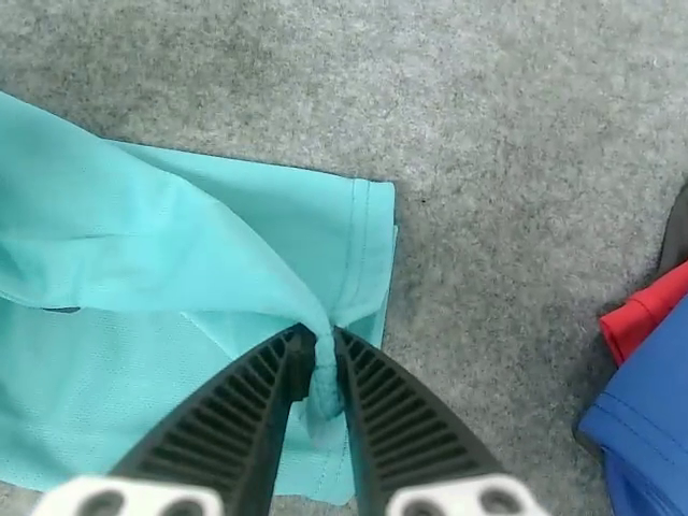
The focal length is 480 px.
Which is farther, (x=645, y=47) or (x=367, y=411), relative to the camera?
(x=645, y=47)

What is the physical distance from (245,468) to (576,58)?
0.258 metres

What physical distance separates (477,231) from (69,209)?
17.4cm

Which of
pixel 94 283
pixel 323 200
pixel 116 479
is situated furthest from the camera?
pixel 323 200

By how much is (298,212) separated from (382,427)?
12.7cm

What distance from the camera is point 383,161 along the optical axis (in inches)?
9.19

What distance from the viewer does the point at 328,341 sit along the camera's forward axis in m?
0.133

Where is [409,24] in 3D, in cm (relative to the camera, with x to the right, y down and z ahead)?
(2.7, -11.7, 24.3)

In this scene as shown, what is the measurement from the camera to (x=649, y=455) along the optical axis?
18.1cm

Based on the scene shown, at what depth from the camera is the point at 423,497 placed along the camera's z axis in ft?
0.239

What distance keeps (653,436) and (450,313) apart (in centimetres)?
9.1

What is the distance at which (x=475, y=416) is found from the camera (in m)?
0.227

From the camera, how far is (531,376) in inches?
9.14

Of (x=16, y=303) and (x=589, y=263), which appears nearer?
(x=16, y=303)

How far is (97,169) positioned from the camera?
7.08 inches

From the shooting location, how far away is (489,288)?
0.765 feet

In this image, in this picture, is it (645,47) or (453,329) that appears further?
(645,47)

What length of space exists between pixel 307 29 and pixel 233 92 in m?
0.049

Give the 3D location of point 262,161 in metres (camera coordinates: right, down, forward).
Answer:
(-0.043, -0.045, 0.226)

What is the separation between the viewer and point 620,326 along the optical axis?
22.2 cm

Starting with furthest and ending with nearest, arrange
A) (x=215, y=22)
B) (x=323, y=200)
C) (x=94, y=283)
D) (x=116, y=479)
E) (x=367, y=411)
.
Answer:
(x=215, y=22)
(x=323, y=200)
(x=94, y=283)
(x=367, y=411)
(x=116, y=479)

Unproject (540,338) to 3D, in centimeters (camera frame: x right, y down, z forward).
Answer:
(9.0, 3.8, 23.5)

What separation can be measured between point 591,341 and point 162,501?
22.0 cm
